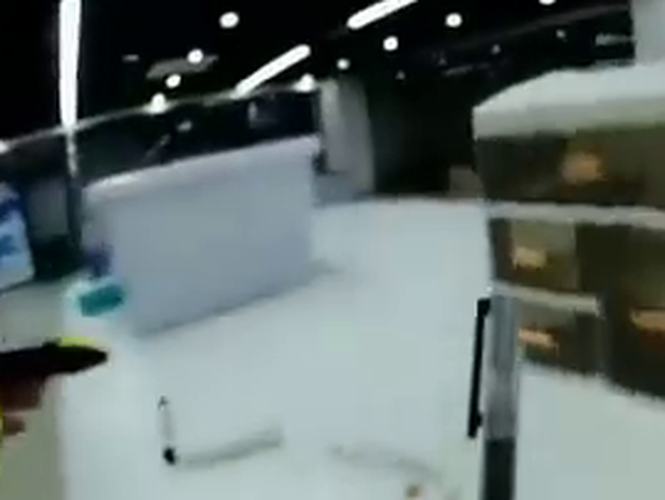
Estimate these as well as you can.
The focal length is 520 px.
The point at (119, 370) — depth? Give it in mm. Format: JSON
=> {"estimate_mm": 680}
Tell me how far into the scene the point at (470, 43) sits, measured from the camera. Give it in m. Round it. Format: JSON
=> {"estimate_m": 5.82}
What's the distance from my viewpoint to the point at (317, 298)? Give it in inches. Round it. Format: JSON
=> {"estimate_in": 32}
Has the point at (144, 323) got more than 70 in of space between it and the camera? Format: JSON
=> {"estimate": false}
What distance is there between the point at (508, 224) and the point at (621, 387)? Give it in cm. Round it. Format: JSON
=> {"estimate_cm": 16}
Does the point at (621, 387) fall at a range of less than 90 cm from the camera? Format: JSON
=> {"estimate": true}
